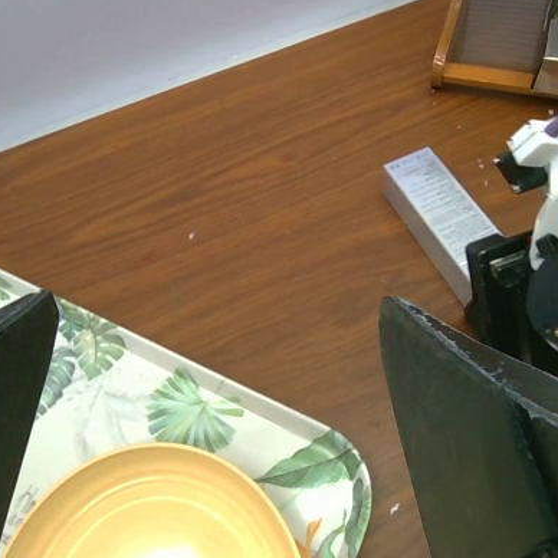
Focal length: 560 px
What is the remaining forward travel for the fingers to reach the plate at (156, 499)? I need it in centimetres. Answer: 2.7 cm.
Would the gripper have to move left or right to meet the plate at (156, 499)? Answer: Left, that's it.
